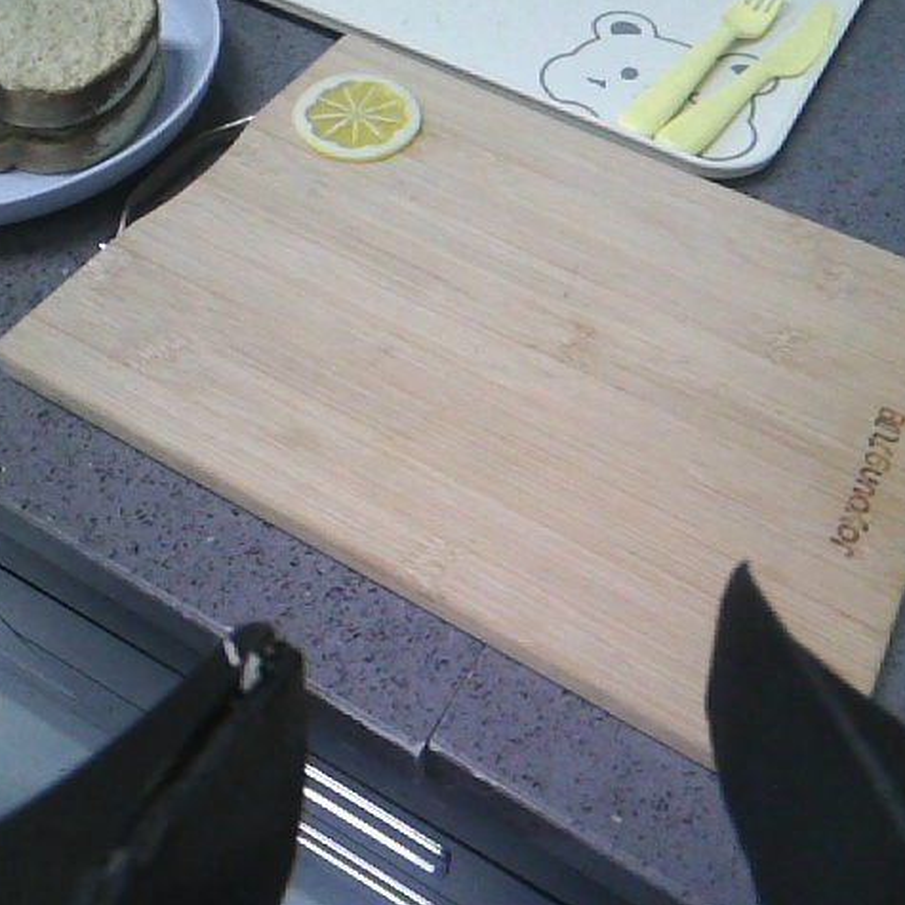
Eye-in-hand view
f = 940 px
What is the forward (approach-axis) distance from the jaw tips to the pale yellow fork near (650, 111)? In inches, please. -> 15.2 inches.
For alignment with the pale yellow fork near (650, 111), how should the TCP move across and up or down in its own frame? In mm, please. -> Right by 76 millimeters, then up by 54 millimeters.
